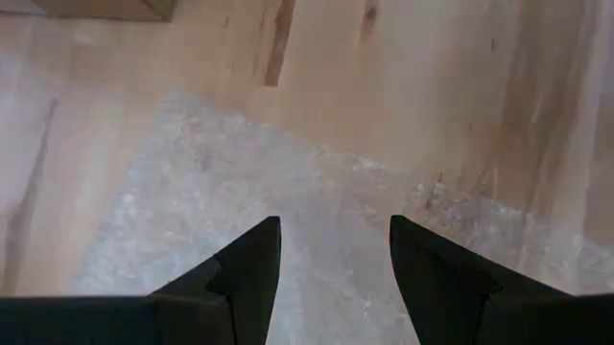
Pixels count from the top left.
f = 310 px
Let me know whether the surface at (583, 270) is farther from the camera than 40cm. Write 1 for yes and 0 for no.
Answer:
0
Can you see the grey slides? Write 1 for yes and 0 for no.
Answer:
0
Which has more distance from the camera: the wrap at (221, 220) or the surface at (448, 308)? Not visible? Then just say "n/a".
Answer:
The wrap at (221, 220)
